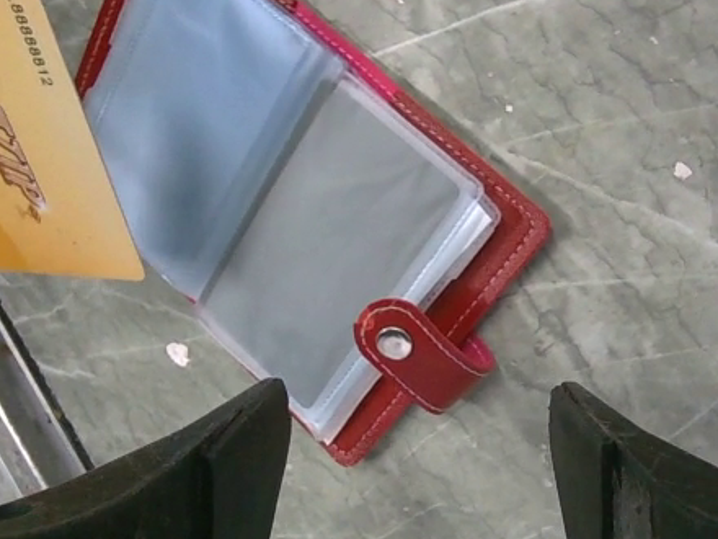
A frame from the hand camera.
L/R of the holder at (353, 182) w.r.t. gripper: left
